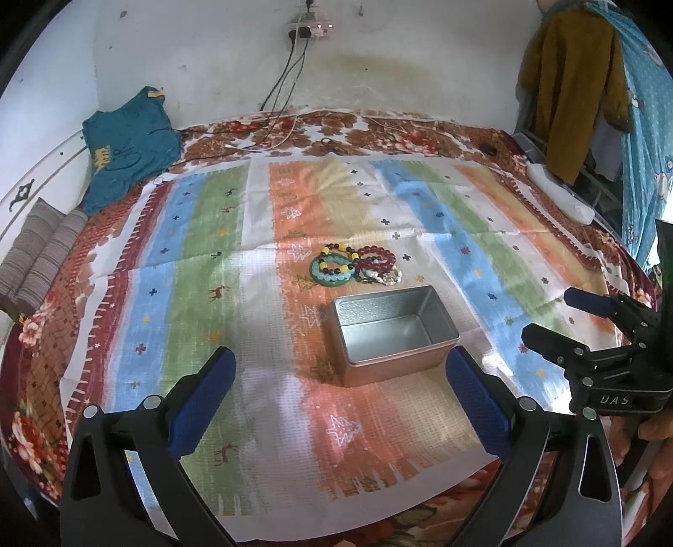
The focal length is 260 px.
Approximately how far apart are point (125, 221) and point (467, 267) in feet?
2.678

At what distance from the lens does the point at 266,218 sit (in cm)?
51.3

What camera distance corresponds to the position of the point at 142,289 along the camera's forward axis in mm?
358

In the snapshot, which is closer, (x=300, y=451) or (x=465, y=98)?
(x=300, y=451)

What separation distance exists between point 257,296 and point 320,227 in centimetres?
20.5

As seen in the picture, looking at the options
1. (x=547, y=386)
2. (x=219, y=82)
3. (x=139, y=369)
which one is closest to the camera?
(x=139, y=369)

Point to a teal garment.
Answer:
[125,142]

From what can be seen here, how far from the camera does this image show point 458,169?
0.814 metres

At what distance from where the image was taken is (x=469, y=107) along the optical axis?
3.208ft

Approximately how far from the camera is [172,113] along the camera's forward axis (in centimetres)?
76.9

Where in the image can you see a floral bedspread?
(42, 336)

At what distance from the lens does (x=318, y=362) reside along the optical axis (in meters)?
0.314

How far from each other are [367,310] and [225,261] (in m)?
0.248

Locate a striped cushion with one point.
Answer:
(38, 252)

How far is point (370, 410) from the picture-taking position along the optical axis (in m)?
0.276

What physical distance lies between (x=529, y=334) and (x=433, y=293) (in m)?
0.200

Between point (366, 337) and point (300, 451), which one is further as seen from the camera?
point (366, 337)

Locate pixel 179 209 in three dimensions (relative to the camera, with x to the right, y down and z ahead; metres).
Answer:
(-0.390, -0.165, 0.521)

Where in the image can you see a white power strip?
(564,194)

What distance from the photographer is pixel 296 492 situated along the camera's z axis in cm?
18.9

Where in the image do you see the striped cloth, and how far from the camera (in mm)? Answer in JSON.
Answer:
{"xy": [210, 261], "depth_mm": 404}

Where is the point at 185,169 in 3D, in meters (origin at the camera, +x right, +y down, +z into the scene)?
(-0.497, -0.345, 0.667)
